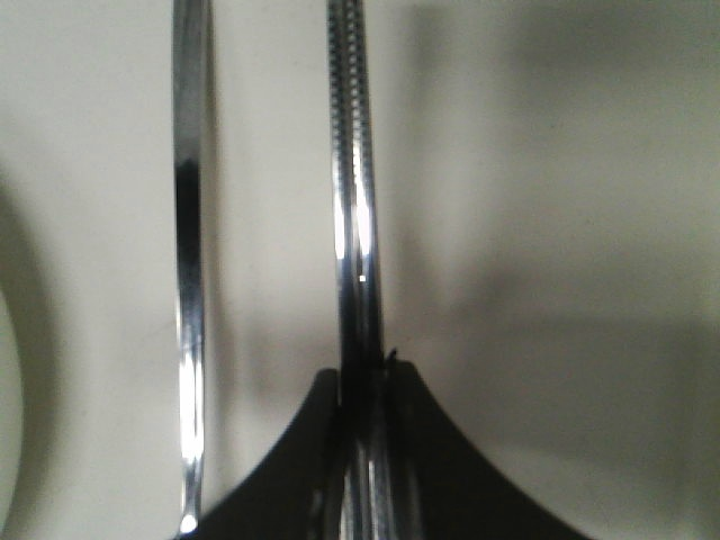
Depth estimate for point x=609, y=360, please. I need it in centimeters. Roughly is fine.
13 cm

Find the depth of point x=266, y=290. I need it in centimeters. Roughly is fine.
15 cm

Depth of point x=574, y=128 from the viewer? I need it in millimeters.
132 mm

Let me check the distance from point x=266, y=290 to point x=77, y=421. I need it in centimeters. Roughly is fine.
7 cm

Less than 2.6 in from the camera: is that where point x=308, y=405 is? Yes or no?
no

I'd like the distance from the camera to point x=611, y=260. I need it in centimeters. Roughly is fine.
13 cm

